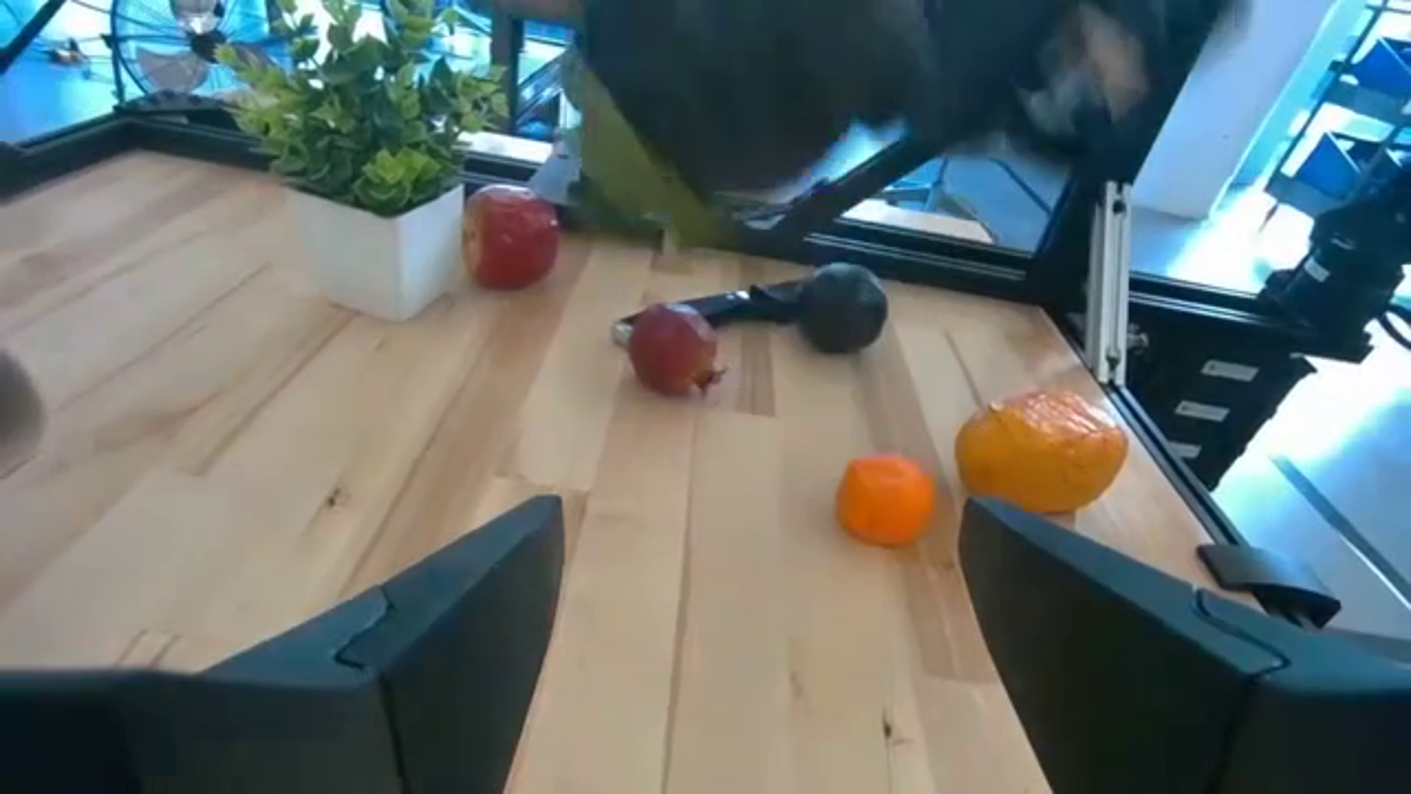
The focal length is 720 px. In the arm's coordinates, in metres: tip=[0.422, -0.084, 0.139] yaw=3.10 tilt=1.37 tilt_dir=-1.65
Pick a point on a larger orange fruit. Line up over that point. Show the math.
Larger orange fruit: pixel (1039, 451)
Where the gripper would land: below the image
Gap right in the image ~ 0.161 m
Gap up in the image ~ 0.189 m
Image right, in the arm's axes = (cos(yaw), sin(yaw)) = (cos(3.10), sin(3.10)) = (-0.999, 0.042)
Image up, in the arm's axes = (-sin(yaw), cos(yaw)) = (-0.042, -0.999)
Move = gap right * image right + gap up * image up = 0.161 * (-0.999, 0.042) + 0.189 * (-0.042, -0.999) = (-0.169, -0.182) m
New position = tip + move = (0.422, -0.084) + (-0.169, -0.182) = (0.253, -0.266) m
Distance to move = sqrt((-0.169)**2 + (-0.182)**2) = 0.248 m
Lined up to begin with (within 0.02 m)? 0.248 >= 0.02, so no
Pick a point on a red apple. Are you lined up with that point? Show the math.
Red apple: pixel (512, 234)
Where the gripper would land: below the image
Gap right in the image ~ -0.118 m
Gap up in the image ~ 0.339 m
Image right, in the arm's axes = (cos(yaw), sin(yaw)) = (cos(3.10), sin(3.10)) = (-0.999, 0.042)
Image up, in the arm's axes = (-sin(yaw), cos(yaw)) = (-0.042, -0.999)
Move = gap right * image right + gap up * image up = -0.118 * (-0.999, 0.042) + 0.339 * (-0.042, -0.999) = (0.104, -0.344) m
New position = tip + move = (0.422, -0.084) + (0.104, -0.344) = (0.526, -0.428) m
Distance to move = sqrt(0.104**2 + (-0.344)**2) = 0.359 m
Lined up (within 0.02 m)? 0.359 >= 0.02, so no
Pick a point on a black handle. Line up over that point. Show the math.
Black handle: pixel (739, 307)
Where the gripper would land: below the image
Gap right in the image ~ 0.028 m
Gap up in the image ~ 0.351 m
Image right, in the arm's axes = (cos(yaw), sin(yaw)) = (cos(3.10), sin(3.10)) = (-0.999, 0.042)
Image up, in the arm's axes = (-sin(yaw), cos(yaw)) = (-0.042, -0.999)
Move = gap right * image right + gap up * image up = 0.028 * (-0.999, 0.042) + 0.351 * (-0.042, -0.999) = (-0.043, -0.349) m
New position = tip + move = (0.422, -0.084) + (-0.043, -0.349) = (0.379, -0.433) m
Distance to move = sqrt((-0.043)**2 + (-0.349)**2) = 0.352 m
Lined up to begin with (within 0.02 m)? 0.352 >= 0.02, so no
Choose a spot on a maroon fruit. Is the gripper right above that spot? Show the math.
Maroon fruit: pixel (671, 349)
Where the gripper would land: below the image
Gap right in the image ~ -0.014 m
Gap up in the image ~ 0.261 m
Image right, in the arm's axes = (cos(yaw), sin(yaw)) = (cos(3.10), sin(3.10)) = (-0.999, 0.042)
Image up, in the arm's axes = (-sin(yaw), cos(yaw)) = (-0.042, -0.999)
Move = gap right * image right + gap up * image up = -0.014 * (-0.999, 0.042) + 0.261 * (-0.042, -0.999) = (0.003, -0.261) m
New position = tip + move = (0.422, -0.084) + (0.003, -0.261) = (0.425, -0.345) m
Distance to move = sqrt(0.003**2 + (-0.261)**2) = 0.261 m
Lined up (within 0.02 m)? 0.261 >= 0.02, so no
